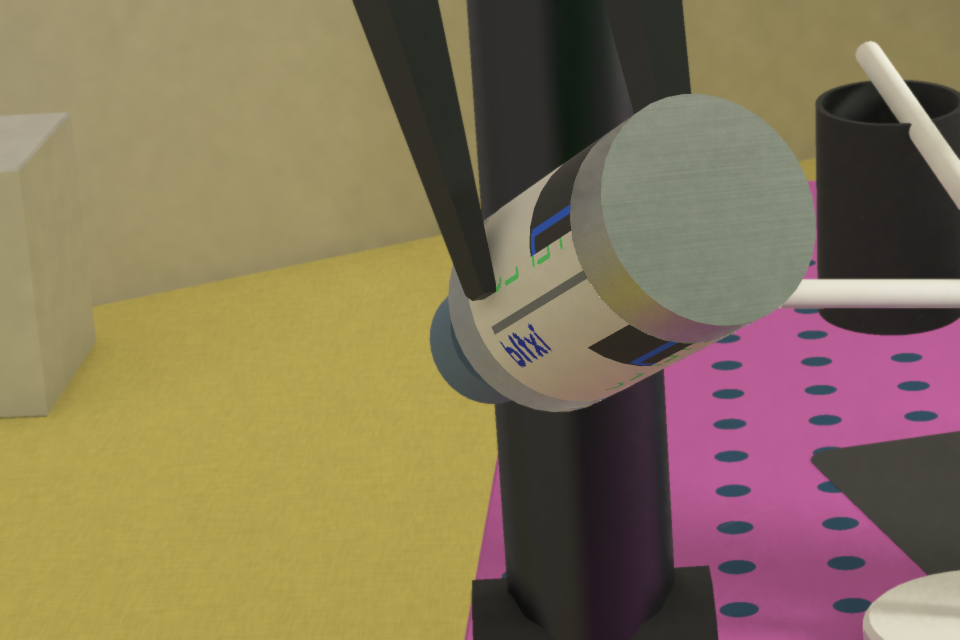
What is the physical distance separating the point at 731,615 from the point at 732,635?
0.080ft

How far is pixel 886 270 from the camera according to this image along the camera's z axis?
138.1 cm

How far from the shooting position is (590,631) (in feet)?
3.350

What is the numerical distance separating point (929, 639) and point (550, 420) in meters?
0.381

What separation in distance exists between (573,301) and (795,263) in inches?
1.85

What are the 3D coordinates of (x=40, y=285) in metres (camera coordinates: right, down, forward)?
(-0.667, -0.052, 4.320)

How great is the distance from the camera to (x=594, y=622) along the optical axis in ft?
3.347

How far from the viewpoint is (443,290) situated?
4.848 metres

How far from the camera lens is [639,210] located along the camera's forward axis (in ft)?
1.904

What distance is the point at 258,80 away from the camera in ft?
16.243

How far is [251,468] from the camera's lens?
4.048 metres

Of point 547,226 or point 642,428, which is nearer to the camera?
point 547,226

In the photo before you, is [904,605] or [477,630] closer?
[477,630]

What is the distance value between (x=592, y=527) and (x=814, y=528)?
508mm

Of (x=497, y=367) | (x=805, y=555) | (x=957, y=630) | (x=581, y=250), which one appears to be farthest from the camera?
(x=805, y=555)

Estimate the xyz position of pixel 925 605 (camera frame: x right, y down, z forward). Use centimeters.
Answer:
(21.2, 13.6, 135.5)

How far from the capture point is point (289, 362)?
14.817 ft
